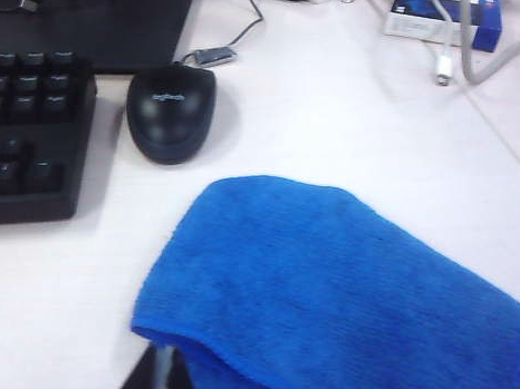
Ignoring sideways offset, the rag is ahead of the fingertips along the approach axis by 9.8 cm.
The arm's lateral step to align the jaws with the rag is 6.7 cm to the right.
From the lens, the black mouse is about 31.9 cm away.
